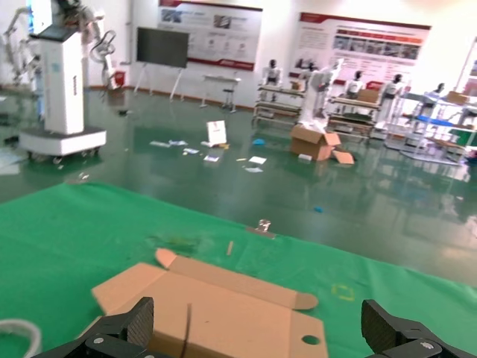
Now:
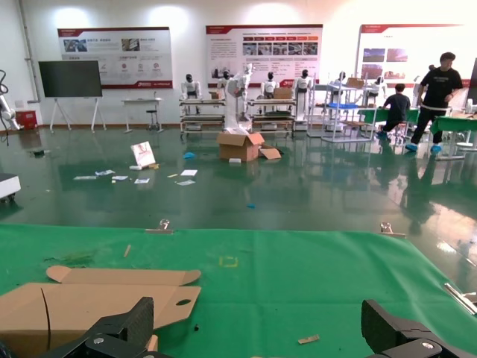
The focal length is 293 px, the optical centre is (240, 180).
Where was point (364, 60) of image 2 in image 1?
[472, 74]
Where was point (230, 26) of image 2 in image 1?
[326, 16]
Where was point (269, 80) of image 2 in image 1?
[355, 79]
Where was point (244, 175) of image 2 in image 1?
[311, 174]
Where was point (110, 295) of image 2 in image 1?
[223, 303]
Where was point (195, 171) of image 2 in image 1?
[264, 160]
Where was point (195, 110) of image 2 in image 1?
[271, 97]
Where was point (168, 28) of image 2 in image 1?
[261, 10]
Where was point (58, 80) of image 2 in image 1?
[150, 46]
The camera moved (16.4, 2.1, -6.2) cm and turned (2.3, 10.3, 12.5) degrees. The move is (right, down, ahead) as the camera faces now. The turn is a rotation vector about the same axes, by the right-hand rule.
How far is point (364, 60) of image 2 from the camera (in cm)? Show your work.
Same point in image 1: (472, 74)
Lens distortion: small
Corrected for the turn = (472, 74) rotated by (-2.3, -10.3, -12.5) degrees = (371, 61)
Shift in x = 371 - 364 = 7 px, too small to triangulate
Depth ~ 683.9 cm
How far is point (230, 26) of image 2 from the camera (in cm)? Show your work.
Same point in image 1: (326, 16)
Lens distortion: small
Corrected for the turn = (326, 16) rotated by (-2.3, -10.3, -12.5) degrees = (236, 26)
Shift in x = 236 - 230 = 6 px, too small to triangulate
Depth ~ 695.8 cm
